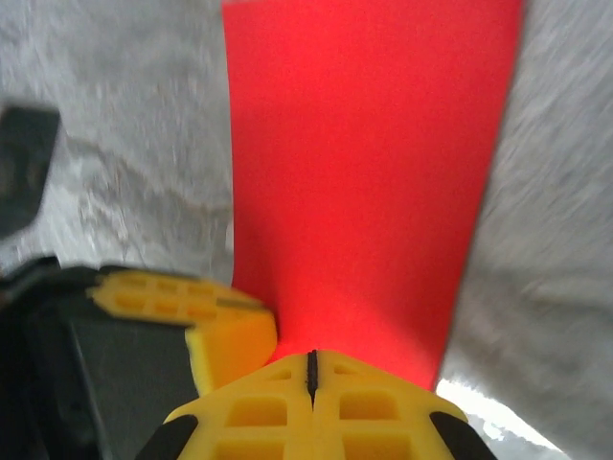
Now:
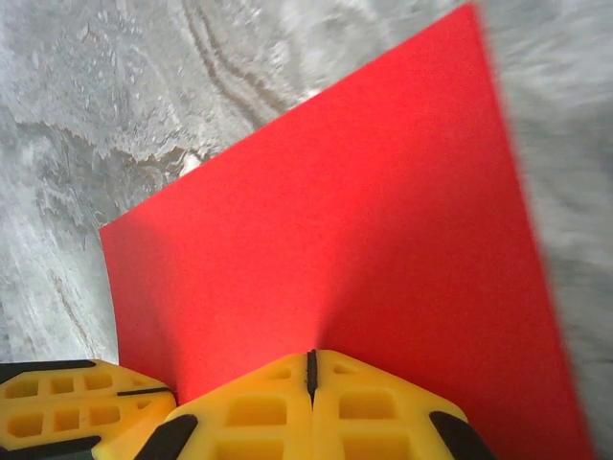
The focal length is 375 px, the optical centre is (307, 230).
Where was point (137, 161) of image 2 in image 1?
[189, 205]
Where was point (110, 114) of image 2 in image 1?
[168, 161]
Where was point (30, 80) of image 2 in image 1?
[90, 106]
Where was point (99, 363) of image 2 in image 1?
moved
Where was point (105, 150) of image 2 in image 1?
[159, 187]
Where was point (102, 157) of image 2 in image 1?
[156, 192]
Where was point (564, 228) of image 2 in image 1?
[492, 332]
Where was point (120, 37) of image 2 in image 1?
[187, 107]
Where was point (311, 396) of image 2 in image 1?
on the gripper
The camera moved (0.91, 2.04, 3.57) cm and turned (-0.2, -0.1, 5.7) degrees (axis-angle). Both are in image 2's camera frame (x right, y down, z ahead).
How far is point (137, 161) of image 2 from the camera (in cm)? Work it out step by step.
Same point in image 1: (189, 205)
Lens distortion: small
With the camera's turn undone = (189, 205) rotated by (0.2, 0.1, -5.7) degrees = (188, 216)
Shift in y = 216 - 161 = 55 px
Pixels from centre = 216 - 230 = -14 px
Depth = (focal length × move down - pixels from centre × move ahead) / shift = (375 × 2.04 - (-14) × 3.57) / 55 = (765 - (-49.98)) / 55 = 814.98 / 55 = 14.8 cm
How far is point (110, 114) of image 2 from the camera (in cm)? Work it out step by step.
Same point in image 1: (168, 161)
Lens distortion: small
With the camera's turn undone = (168, 161) rotated by (0.2, 0.1, -5.7) degrees = (162, 174)
Shift in y = 174 - 114 = 60 px
Pixels from centre = 174 - 230 = -56 px
Depth = (focal length × move down - pixels from centre × move ahead) / shift = (375 × 2.04 - (-56) × 3.57) / 60 = (765 - (-199.92)) / 60 = 964.92 / 60 = 16.1 cm
